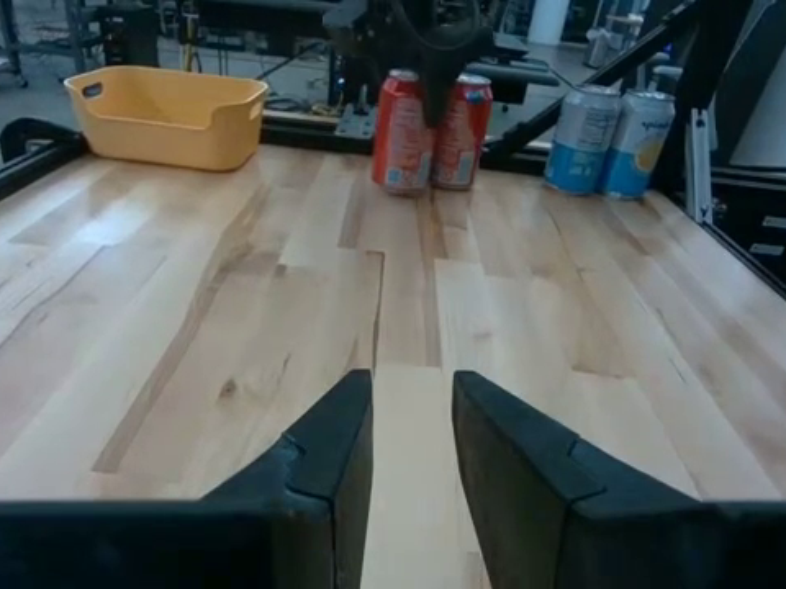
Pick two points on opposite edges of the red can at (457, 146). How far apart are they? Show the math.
Physical size: about 12.4 cm
Edge pixels: (447, 187), (476, 76)
Size in pixels = sqrt((476 - 447)^2 + (187 - 76)^2) = 115 px
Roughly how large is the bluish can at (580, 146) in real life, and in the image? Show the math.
Physical size: about 12.4 cm
Edge pixels: (568, 192), (597, 86)
Size in pixels = sqrt((597 - 568)^2 + (192 - 86)^2) = 110 px
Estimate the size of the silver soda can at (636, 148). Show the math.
Physical size: about 12.7 cm
Edge pixels: (622, 198), (653, 91)
Size in pixels = sqrt((653 - 622)^2 + (198 - 91)^2) = 111 px
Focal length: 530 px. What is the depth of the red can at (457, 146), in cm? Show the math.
Distance from the camera = focal length * physical size / size in pixels = 530 * 12.4 / 115 = 57.1 cm
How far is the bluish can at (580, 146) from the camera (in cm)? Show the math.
Distance from the camera = focal length * physical size / size in pixels = 530 * 12.4 / 110 = 59.7 cm
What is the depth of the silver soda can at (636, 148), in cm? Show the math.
Distance from the camera = focal length * physical size / size in pixels = 530 * 12.7 / 111 = 60.6 cm
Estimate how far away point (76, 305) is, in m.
0.361
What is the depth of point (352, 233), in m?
0.502
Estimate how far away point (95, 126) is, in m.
0.586
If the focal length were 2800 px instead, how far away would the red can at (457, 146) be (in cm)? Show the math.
Distance from the camera = focal length * physical size / size in pixels = 2800 * 12.4 / 115 = 301.9 cm
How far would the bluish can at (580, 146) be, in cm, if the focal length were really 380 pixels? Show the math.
Distance from the camera = focal length * physical size / size in pixels = 380 * 12.4 / 110 = 42.8 cm
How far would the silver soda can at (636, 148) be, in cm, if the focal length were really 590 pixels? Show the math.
Distance from the camera = focal length * physical size / size in pixels = 590 * 12.7 / 111 = 67.5 cm
